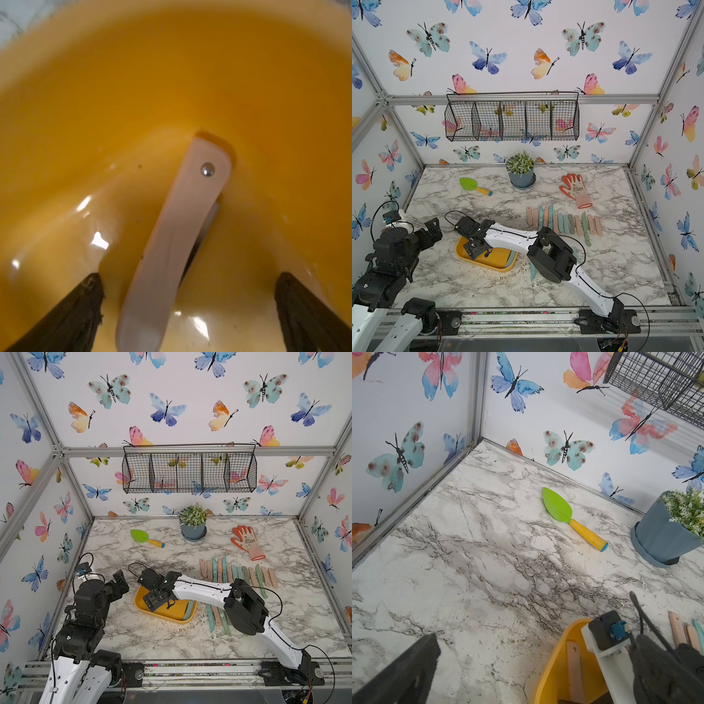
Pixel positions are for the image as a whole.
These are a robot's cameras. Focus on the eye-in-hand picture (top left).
<question>Report the pale pink folded fruit knife at <176, 241>'s offset above or below the gripper's aim line in the tool frame.</question>
<answer>2 cm up</answer>
<question>Would the hand remain short of the pale pink folded fruit knife at <176, 241> following a 1.8 cm forward move along its axis?
A. No B. Yes</question>
<answer>A</answer>
